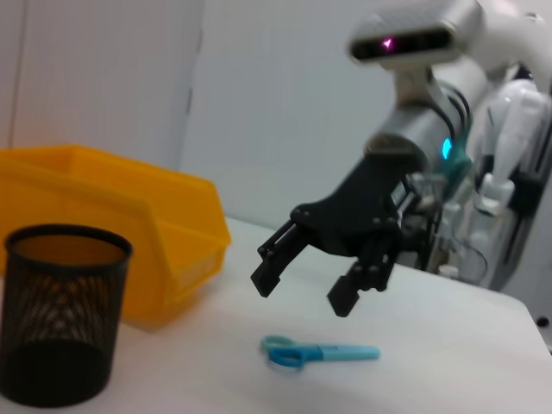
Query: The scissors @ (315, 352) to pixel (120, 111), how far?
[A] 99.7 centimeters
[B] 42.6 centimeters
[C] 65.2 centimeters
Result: [B]
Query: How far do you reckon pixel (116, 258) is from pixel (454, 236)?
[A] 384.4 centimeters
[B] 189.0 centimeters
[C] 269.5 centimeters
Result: [B]
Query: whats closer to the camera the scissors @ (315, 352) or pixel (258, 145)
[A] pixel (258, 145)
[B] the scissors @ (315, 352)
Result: [B]
